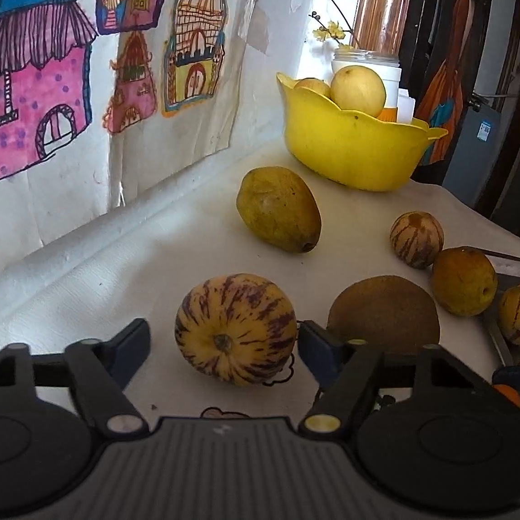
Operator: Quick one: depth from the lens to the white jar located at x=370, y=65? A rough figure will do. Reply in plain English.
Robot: The estimated depth of the white jar located at x=370, y=65 from the camera is 0.29 m.
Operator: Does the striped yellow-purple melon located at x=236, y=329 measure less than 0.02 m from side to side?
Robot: no
